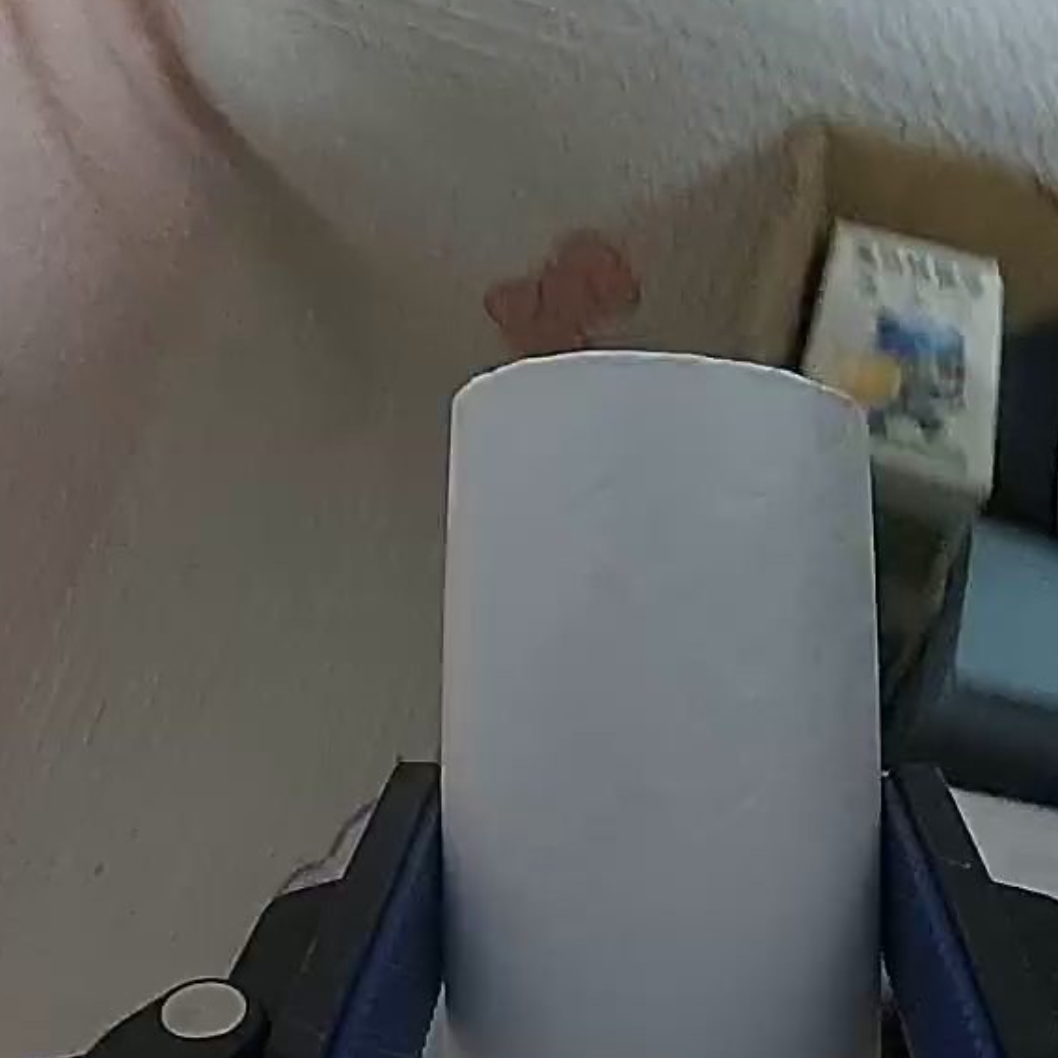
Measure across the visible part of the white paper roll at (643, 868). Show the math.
True size: about 4.3 cm
Opposite edges: (447, 868), (876, 868)
Size in the image = 876 - 447 = 429 px
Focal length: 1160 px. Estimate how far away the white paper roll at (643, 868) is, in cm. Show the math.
Distance = focal length * true size / size in the image = 1160 * 4.3 / 429 = 11.6 cm
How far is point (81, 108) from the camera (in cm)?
31.8
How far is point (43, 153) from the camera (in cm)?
30.9
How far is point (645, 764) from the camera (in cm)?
10.7
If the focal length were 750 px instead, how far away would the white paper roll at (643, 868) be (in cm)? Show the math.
Distance = focal length * true size / size in the image = 750 * 4.3 / 429 = 7.5 cm
